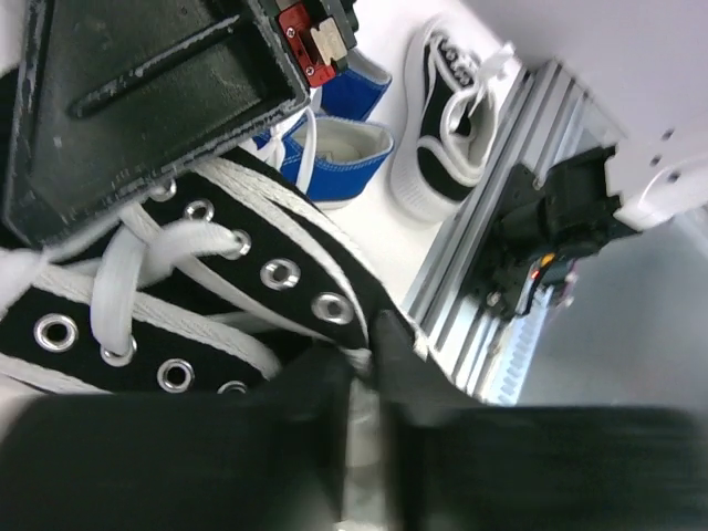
To line up with the gripper, the white sole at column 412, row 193 must be moved to the left in this image.
Looking at the image, the blue shoe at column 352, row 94 is positioned relative to the white sole in this vertical direction: up.
Direction to move the gripper sideways, away from the black-and-white sneaker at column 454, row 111: left.
Sliding the white sole over to the black-and-white sneaker would move it in the image in this vertical direction: up.
